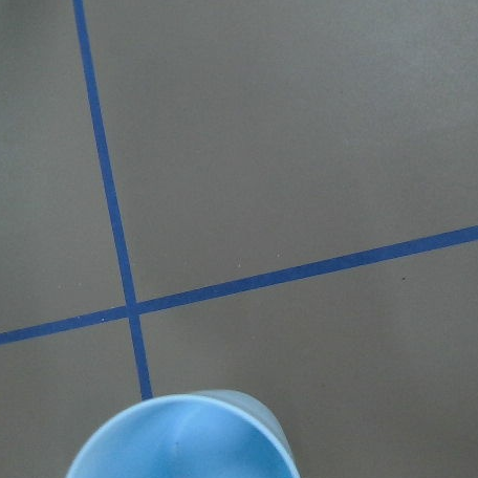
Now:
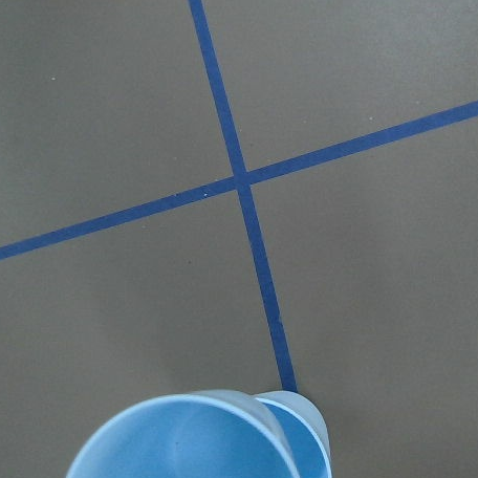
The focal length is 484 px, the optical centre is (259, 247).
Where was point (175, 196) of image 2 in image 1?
[79, 317]
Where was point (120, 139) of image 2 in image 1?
[37, 262]
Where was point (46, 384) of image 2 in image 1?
out of view
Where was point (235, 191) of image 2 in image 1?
[126, 318]
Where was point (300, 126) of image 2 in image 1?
[181, 266]
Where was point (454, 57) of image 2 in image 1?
[309, 217]
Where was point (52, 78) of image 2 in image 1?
out of view
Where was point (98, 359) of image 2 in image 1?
[13, 451]
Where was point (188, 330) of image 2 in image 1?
[84, 436]
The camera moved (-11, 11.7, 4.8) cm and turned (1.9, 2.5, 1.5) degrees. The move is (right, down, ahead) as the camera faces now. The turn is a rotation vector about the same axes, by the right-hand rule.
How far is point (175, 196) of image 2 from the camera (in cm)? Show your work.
In image 1: (79, 317)
Lens distortion: small
Corrected for the turn = (79, 317) rotated by (-1.9, -2.5, -1.5) degrees = (56, 340)
Parallax in y = 340 - 196 = 144 px
Pixels from centre = 340 - 247 = 93 px
Depth = (focal length * move down - pixels from centre * move ahead) / parallax = (484 * 11.7 - 93 * 4.8) / 144 = (5662.8 - 446.4) / 144 = 5216.4 / 144 = 36.2 cm
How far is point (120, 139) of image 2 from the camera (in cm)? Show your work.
In image 1: (37, 262)
Lens distortion: small
Corrected for the turn = (37, 262) rotated by (-1.9, -2.5, -1.5) degrees = (11, 285)
Parallax in y = 285 - 139 = 146 px
Pixels from centre = 285 - 247 = 38 px
Depth = (focal length * move down - pixels from centre * move ahead) / parallax = (484 * 11.7 - 38 * 4.8) / 146 = (5662.8 - 182.4) / 146 = 5480.4 / 146 = 37.5 cm
